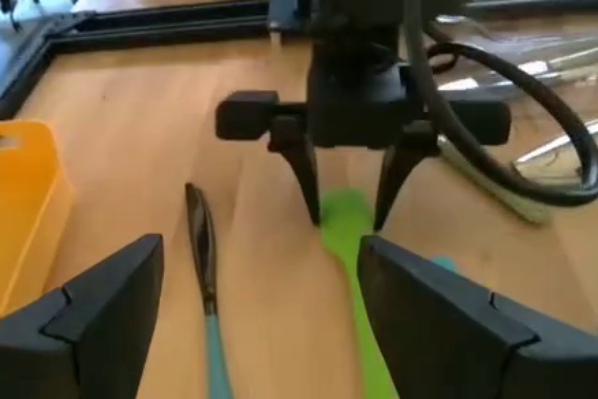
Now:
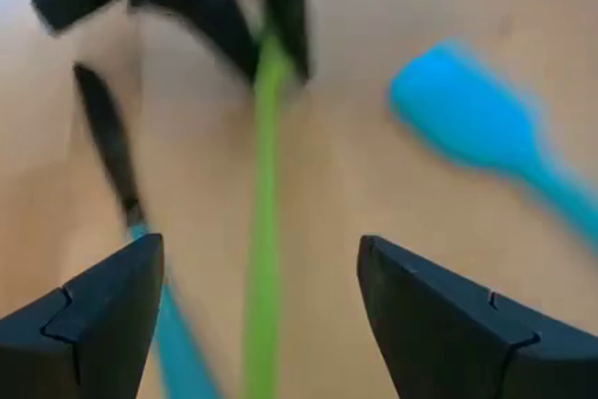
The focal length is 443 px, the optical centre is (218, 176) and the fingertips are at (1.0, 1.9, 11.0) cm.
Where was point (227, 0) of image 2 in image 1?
[309, 168]
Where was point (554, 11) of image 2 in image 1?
[519, 257]
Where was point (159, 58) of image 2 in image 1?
[252, 195]
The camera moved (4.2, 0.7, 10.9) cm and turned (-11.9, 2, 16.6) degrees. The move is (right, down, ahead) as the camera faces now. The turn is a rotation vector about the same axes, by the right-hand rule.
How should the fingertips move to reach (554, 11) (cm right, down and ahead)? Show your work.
Match in image 1: (519, 257)
Lens distortion: small
With the camera's turn undone = (519, 257) rotated by (11.9, -2, -16.6) degrees = (495, 79)
Parallax in y = 79 - 11 = 68 px
Pixels from centre = 79 - 176 = -97 px
Depth = (focal length × move down - pixels from centre × move ahead) / parallax = (443 × 0.7 - (-97) × 10.9) / 68 = (310.1 - (-1057.3)) / 68 = 1367.4 / 68 = 20.1 cm
Right of the camera ≈ 15.5 cm
Down from the camera ≈ -7.6 cm
Offset = (right, down, depth) - fingertips = (15.5, -7.6, 20.1) - (1.0, 1.9, 11.0) = (14.5, -9.5, 9.1) cm
Would the fingertips close on that exact spot? no
